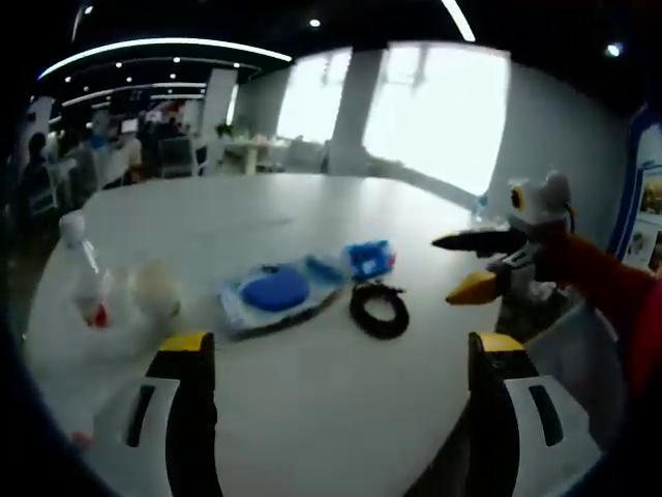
Question: What is the Euclidean distance between the spot at pixel (241, 379) and the spot at pixel (439, 378)? Use centimeters.
Answer: 25.4 cm

Question: Depth reading at the spot at pixel (385, 290)? Use centimeters.
Answer: 39.0 cm

Question: Is the spot at pixel (357, 164) nearer the camera than the spot at pixel (274, 346), or is it the reverse?
Answer: the spot at pixel (274, 346)

Question: Please estimate how far the spot at pixel (385, 290) lies from the spot at pixel (256, 259). Use centimeters.
Answer: 25.3 cm

Question: What's the distance from my viewpoint to the spot at pixel (383, 352)? Use centimeters.
Answer: 27.4 cm

